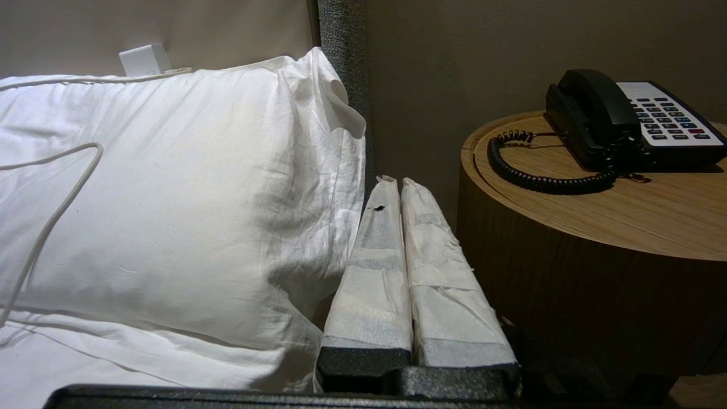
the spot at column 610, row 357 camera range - 396 millimeters
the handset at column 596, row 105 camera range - 471 millimeters
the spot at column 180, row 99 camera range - 434 millimeters
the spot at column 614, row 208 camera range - 394 millimeters
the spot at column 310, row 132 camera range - 468 millimeters
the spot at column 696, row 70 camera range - 667 millimeters
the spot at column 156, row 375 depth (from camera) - 262 millimeters
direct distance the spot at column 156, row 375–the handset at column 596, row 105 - 554 millimeters
